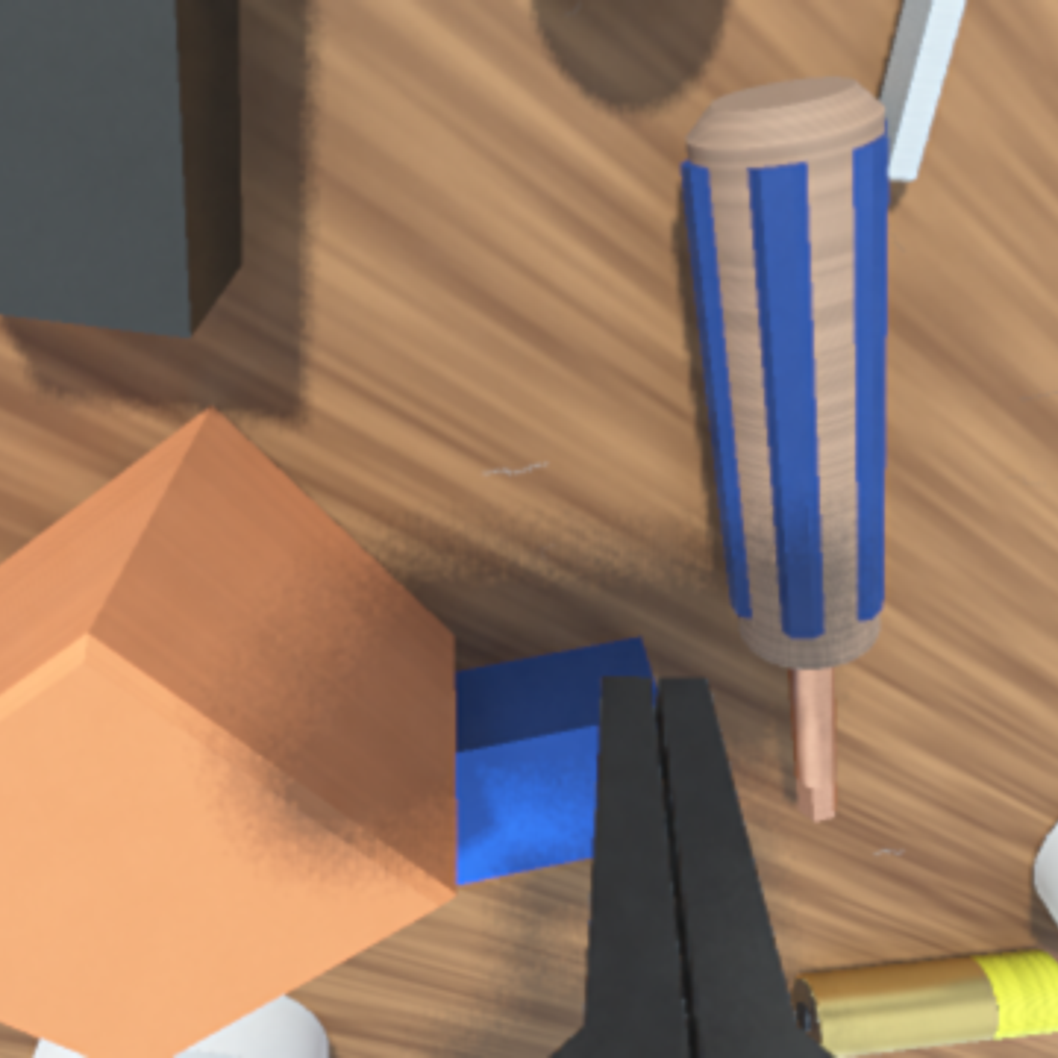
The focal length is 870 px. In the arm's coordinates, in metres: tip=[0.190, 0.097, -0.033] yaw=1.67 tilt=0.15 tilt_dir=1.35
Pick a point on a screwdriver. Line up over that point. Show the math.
Screwdriver: at (797, 380)
Where the gripper would land: (601, 565)
Error right in the image ≈ 0.018 m
Error up in the image ≈ 0.041 m
Image right, in the arm's axes = (cos(yaw), sin(yaw)) = (cos(1.67), sin(1.67)) = (-0.099, 0.995)
Image up, in the arm's axes = (-sin(yaw), cos(yaw)) = (-0.995, -0.099)
Move = error right × image right + error up × image up = 0.018 × (-0.099, 0.995) + 0.041 × (-0.995, -0.099) = (-0.043, 0.014) m
New position = tip + move = (0.190, 0.097) + (-0.043, 0.014) = (0.147, 0.111) m
Length of the move = √((-0.043)² + 0.014²) = 0.045 m
Lined up before the move (within 0.02 m)? 0.045 ≥ 0.02, so no
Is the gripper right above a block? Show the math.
Block: at (533, 756)
Where the gripper would land: (601, 565)
Error right in the image ≈ -0.013 m
Error up in the image ≈ -0.023 m
Image right, in the arm's axes = (cos(yaw), sin(yaw)) = (cos(1.67), sin(1.67)) = (-0.099, 0.995)
Image up, in the arm's axes = (-sin(yaw), cos(yaw)) = (-0.995, -0.099)
Move = error right × image right + error up × image up = -0.013 × (-0.099, 0.995) + (-0.023) × (-0.995, -0.099) = (0.024, -0.011) m
New position = tip + move = (0.190, 0.097) + (0.024, -0.011) = (0.214, 0.086) m
Length of the move = √(0.024² + (-0.011)²) = 0.026 m
Lined up (within 0.02 m)? 0.026 ≥ 0.02, so no
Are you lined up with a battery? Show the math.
Battery: at (933, 1003)
Where the gripper would land: (601, 565)
Error right in the image ≈ 0.081 m
Error up in the image ≈ -0.122 m
Image right, in the arm's axes = (cos(yaw), sin(yaw)) = (cos(1.67), sin(1.67)) = (-0.099, 0.995)
Image up, in the arm's axes = (-sin(yaw), cos(yaw)) = (-0.995, -0.099)
Move = error right × image right + error up × image up = 0.081 × (-0.099, 0.995) + (-0.122) × (-0.995, -0.099) = (0.113, 0.093) m
New position = tip + move = (0.190, 0.097) + (0.113, 0.093) = (0.303, 0.190) m
Length of the move = √(0.113² + 0.093²) = 0.146 m
Lined up (within 0.02 m)? 0.146 ≥ 0.02, so no
